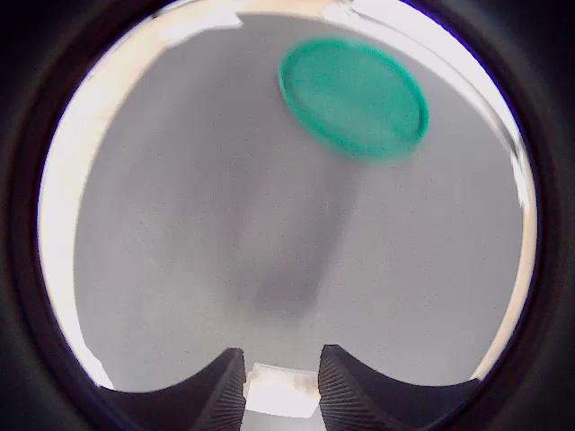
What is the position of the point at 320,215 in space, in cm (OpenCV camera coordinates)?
(1.3, -0.3, 11.0)

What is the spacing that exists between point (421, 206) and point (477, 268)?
0.067 meters

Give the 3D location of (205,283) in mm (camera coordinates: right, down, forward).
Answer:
(-38, 28, 107)

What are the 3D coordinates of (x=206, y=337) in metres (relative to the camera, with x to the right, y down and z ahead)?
(-0.041, 0.056, 0.105)

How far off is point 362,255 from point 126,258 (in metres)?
0.122

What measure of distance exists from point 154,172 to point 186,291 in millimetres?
62

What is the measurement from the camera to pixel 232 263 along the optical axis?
4.25 inches

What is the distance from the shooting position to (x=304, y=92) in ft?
0.366

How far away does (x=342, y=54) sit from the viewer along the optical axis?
114 mm

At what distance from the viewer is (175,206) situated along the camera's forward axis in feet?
0.358

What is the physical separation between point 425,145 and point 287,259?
96 millimetres

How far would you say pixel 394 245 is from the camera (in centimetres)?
10.9

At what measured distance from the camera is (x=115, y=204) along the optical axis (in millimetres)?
109

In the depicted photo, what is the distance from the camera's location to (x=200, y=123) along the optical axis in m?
0.112

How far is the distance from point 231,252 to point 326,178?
5.3 cm

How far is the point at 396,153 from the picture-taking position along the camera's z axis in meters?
0.111

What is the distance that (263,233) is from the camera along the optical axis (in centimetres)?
10.9

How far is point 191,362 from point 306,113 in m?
0.140
